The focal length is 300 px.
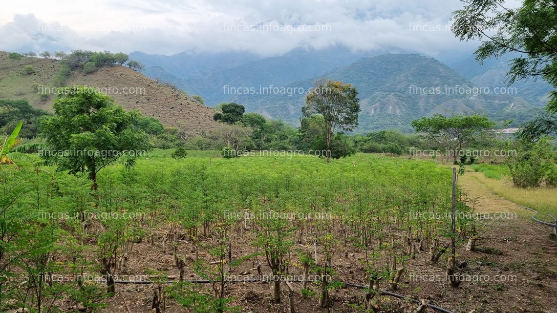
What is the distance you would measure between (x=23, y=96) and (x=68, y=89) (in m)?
81.5

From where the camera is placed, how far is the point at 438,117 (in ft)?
137

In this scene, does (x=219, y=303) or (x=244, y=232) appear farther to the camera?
(x=244, y=232)

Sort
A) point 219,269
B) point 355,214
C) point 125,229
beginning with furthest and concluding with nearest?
point 355,214
point 125,229
point 219,269

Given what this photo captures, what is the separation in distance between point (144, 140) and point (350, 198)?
25.7ft

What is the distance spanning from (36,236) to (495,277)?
27.3ft

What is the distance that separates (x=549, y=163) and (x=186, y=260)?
19.3 meters

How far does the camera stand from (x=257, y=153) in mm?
40094

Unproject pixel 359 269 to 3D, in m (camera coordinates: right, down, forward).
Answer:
(1.83, 2.54, 6.71)

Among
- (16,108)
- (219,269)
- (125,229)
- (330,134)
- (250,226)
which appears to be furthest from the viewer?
(16,108)

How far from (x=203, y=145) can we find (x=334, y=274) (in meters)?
42.3

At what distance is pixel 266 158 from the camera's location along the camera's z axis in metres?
30.0

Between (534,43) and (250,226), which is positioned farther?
(250,226)

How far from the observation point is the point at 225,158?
3155cm

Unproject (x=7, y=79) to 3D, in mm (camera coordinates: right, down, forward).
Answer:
(-70296, -19868, 77188)

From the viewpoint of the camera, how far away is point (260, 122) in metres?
56.2

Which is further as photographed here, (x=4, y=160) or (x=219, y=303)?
(x=4, y=160)

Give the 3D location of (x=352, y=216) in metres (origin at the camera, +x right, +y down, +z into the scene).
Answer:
(2.03, 1.66, 8.24)

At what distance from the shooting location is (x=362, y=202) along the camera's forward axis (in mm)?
7957

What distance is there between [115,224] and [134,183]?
5161 millimetres

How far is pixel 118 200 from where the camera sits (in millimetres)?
7555

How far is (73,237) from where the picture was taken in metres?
4.92

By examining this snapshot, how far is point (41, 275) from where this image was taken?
4.09 m
